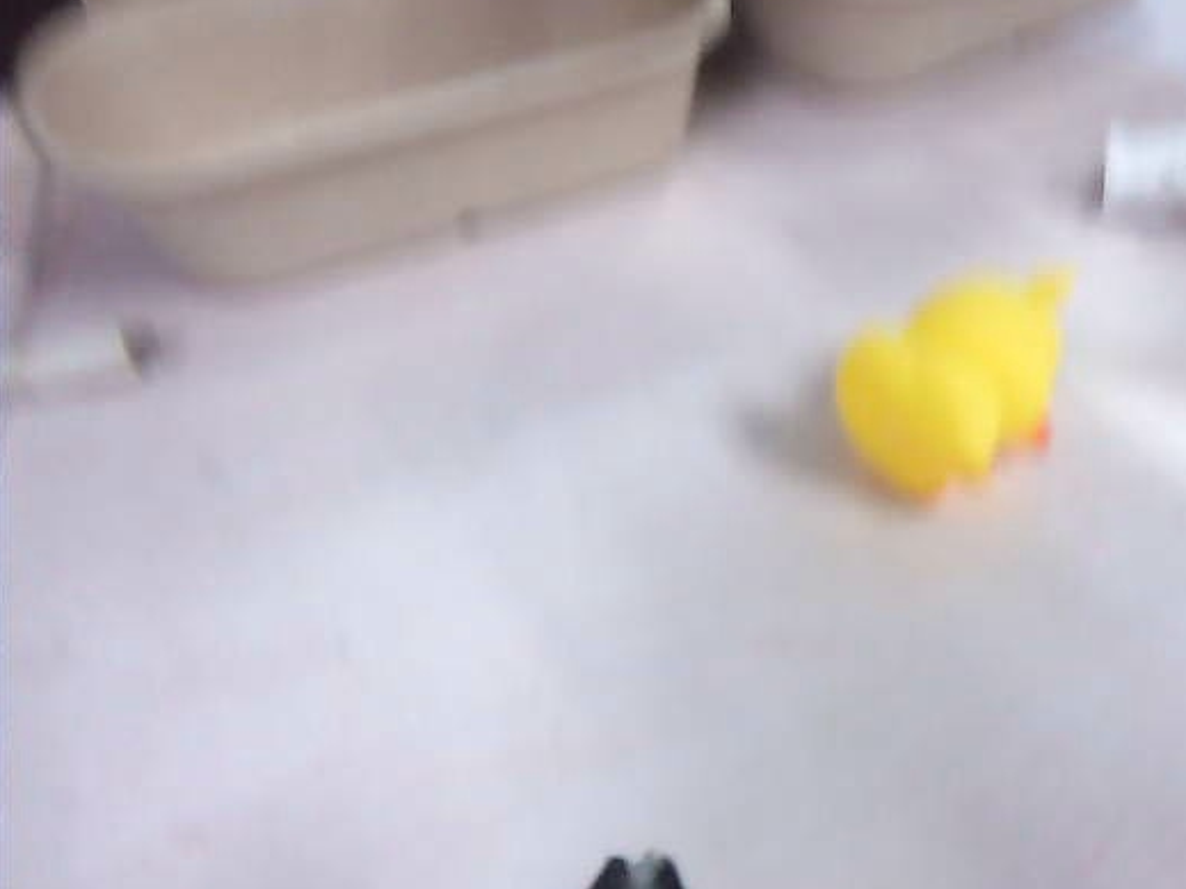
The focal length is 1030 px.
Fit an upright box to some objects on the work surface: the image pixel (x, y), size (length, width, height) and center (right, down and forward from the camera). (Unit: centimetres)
1. yellow pikachu figurine: [928, 405], [6.4, 3.3, 3.7], [8.4, -1.2, 21.1] cm

